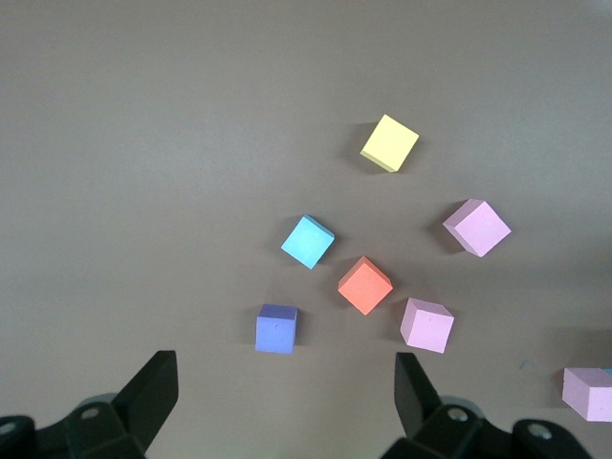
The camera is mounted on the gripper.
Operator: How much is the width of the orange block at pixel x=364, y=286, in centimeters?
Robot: Looks like 6.7 cm.
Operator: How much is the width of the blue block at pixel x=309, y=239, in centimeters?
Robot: Looks like 5.9 cm.
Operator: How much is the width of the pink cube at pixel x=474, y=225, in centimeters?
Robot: Looks like 6.7 cm.
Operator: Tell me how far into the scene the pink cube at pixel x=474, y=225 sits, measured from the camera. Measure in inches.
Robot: I'd say 21.8 in.
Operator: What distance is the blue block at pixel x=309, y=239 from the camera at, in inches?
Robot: 22.6 in, roughly.
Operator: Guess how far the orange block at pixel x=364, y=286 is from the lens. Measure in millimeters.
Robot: I'd say 577 mm.
